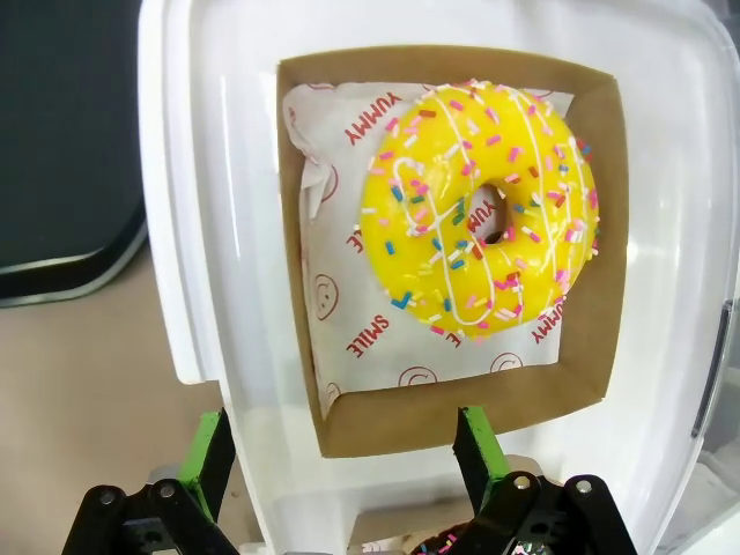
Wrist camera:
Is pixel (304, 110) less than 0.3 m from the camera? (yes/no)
yes
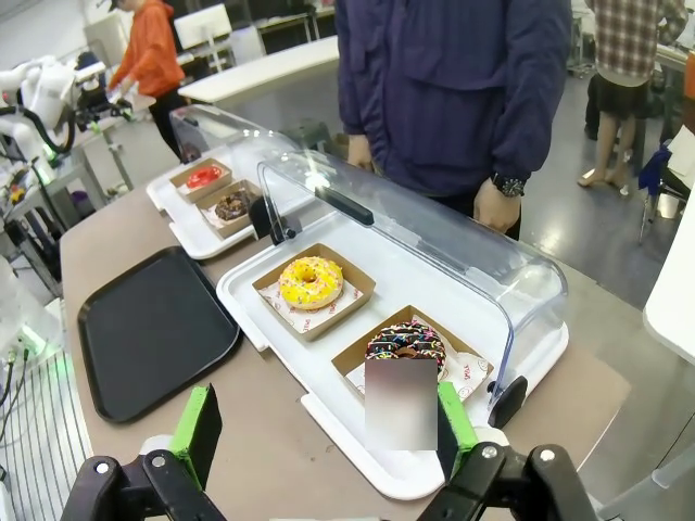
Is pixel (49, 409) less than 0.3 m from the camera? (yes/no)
no
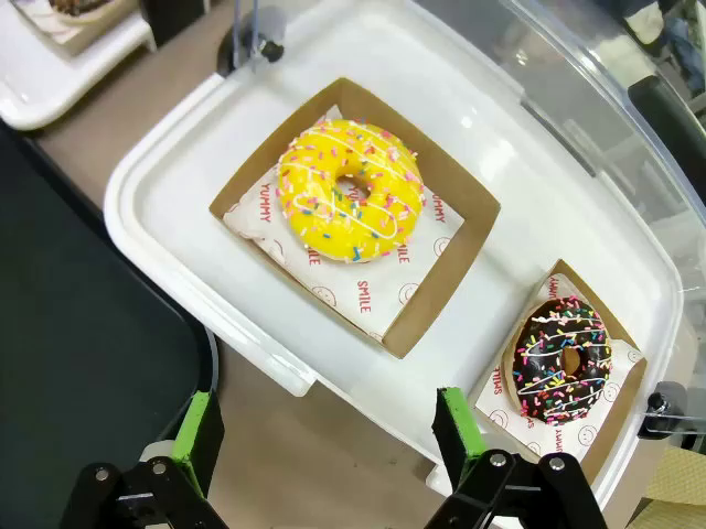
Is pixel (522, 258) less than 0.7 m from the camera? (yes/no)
yes
